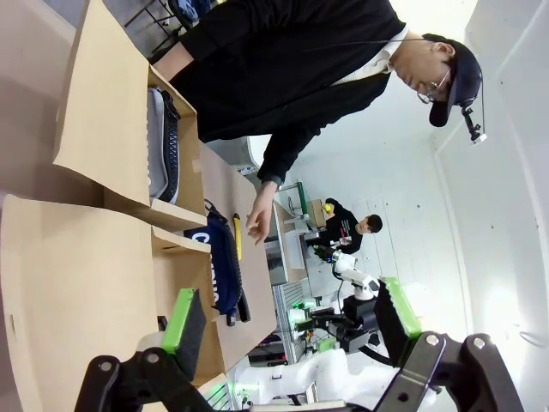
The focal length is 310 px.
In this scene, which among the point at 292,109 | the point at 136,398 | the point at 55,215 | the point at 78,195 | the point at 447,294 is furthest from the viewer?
the point at 447,294

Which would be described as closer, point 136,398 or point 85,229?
point 136,398

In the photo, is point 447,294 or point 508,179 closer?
point 508,179

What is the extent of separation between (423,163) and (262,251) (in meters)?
2.96

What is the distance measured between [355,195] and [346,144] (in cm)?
58.4

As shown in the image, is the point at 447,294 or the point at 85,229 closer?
the point at 85,229

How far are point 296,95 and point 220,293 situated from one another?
1.634 feet

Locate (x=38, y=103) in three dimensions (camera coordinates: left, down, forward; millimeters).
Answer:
(298, -135, 295)

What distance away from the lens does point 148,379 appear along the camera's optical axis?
0.262ft

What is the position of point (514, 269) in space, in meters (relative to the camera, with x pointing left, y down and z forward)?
(-2.108, 0.521, 2.121)

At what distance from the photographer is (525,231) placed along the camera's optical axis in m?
1.96

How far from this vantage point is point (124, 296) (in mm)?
300

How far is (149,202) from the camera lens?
0.39 metres

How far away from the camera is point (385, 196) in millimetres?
3386

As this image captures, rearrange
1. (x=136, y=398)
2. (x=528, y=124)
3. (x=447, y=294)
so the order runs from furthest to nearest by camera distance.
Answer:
1. (x=447, y=294)
2. (x=528, y=124)
3. (x=136, y=398)

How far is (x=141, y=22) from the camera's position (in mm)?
1851

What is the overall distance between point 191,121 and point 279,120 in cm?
28.0

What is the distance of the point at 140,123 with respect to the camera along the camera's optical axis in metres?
0.38

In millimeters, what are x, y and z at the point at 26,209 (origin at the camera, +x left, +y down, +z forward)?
(217, -1, 210)

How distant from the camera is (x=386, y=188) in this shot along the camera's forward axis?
3408mm

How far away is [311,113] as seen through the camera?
793mm

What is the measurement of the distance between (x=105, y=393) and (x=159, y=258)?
1.562 feet

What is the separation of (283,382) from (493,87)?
273.7cm
